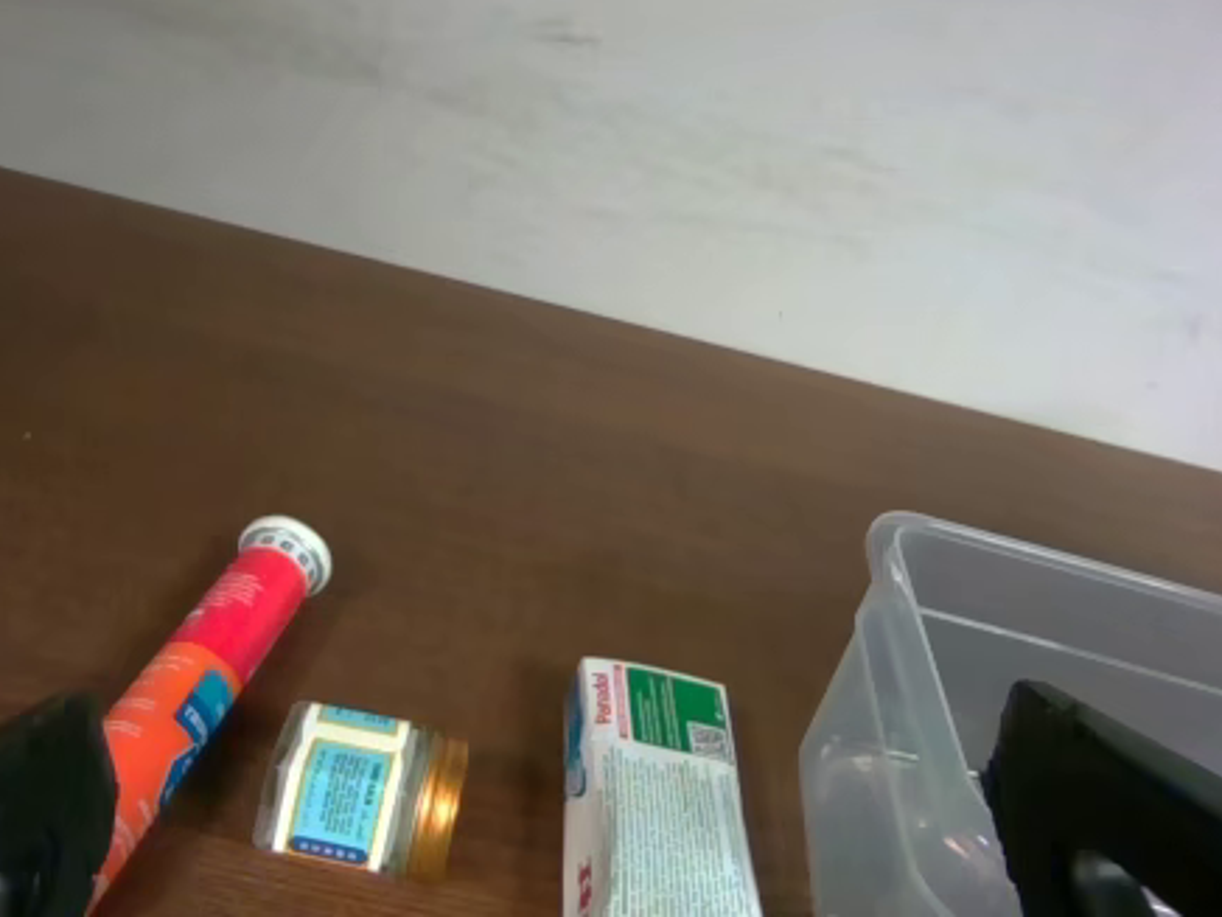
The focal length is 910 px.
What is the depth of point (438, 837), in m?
0.236
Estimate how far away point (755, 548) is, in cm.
43.4
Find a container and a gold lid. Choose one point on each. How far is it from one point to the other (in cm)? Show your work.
Container: pixel (368, 772), depth: about 23.9 cm
Gold lid: pixel (449, 761), depth: about 25.1 cm
Difference across the image: about 2.0 cm
Depth difference = 25.1 - 23.9 = 1.2 cm
Total distance = sqrt(difference across the image^2 + depth difference^2) = sqrt(2.0^2 + 1.2^2) = 2.3 cm
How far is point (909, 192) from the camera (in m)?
0.572
